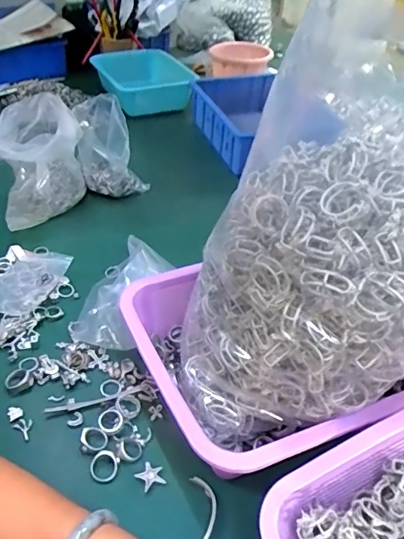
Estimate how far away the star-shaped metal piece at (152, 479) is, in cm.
40.9
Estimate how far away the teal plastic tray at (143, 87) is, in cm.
111.9
